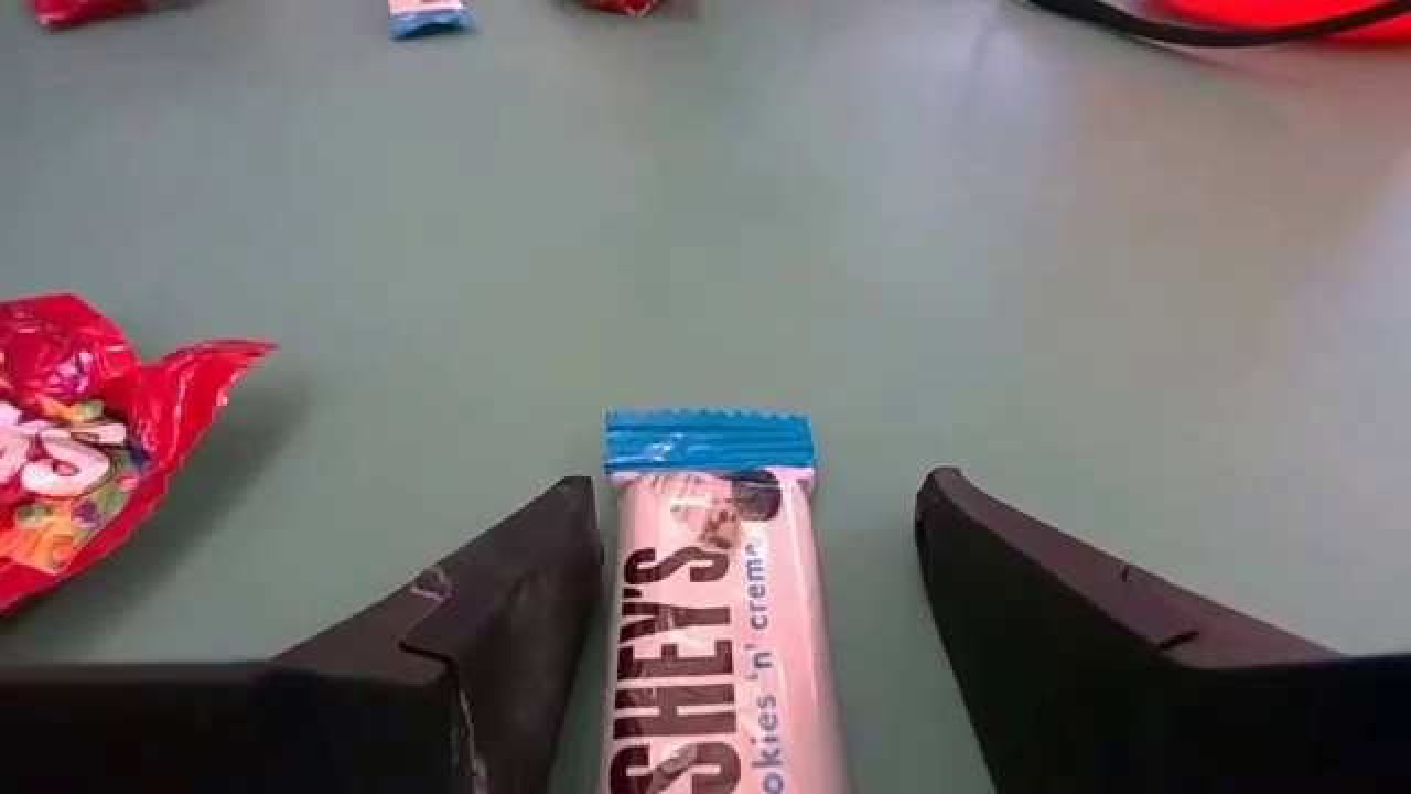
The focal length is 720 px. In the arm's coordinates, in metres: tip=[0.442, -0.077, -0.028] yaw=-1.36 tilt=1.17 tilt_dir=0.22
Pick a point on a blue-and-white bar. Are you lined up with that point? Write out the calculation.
Blue-and-white bar: at (711, 607)
Going straight down, the gripper lands at: (771, 518)
Error right in the picture ≈ -0.010 m
Error up in the picture ≈ -0.016 m
Picture right, in the arm's axes = (cos(yaw), sin(yaw)) = (cos(-1.36), sin(-1.36)) = (0.209, -0.978)
Picture up, in the arm's axes = (-sin(yaw), cos(yaw)) = (0.978, 0.209)
Move = error right × picture right + error up × picture up = -0.010 × (0.209, -0.978) + (-0.016) × (0.978, 0.209) = (-0.018, 0.006) m
Target = tip + move = (0.442, -0.077) + (-0.018, 0.006) = (0.424, -0.071) m
Length of the move = √((-0.018)² + 0.006²) = 0.019 m
Lined up (within 0.02 m)? 0.019 < 0.02, so yes
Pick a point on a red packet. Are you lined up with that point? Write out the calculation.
Red packet: at (80, 442)
Going straight down, the gripper lands at: (771, 518)
Error right in the picture ≈ -0.102 m
Error up in the picture ≈ 0.005 m
Picture right, in the arm's axes = (cos(yaw), sin(yaw)) = (cos(-1.36), sin(-1.36)) = (0.209, -0.978)
Picture up, in the arm's axes = (-sin(yaw), cos(yaw)) = (0.978, 0.209)
Move = error right × picture right + error up × picture up = -0.102 × (0.209, -0.978) + 0.005 × (0.978, 0.209) = (-0.016, 0.101) m
Target = tip + move = (0.442, -0.077) + (-0.016, 0.101) = (0.426, 0.024) m
Length of the move = √((-0.016)² + 0.101²) = 0.102 m
Lined up (within 0.02 m)? 0.102 ≥ 0.02, so no
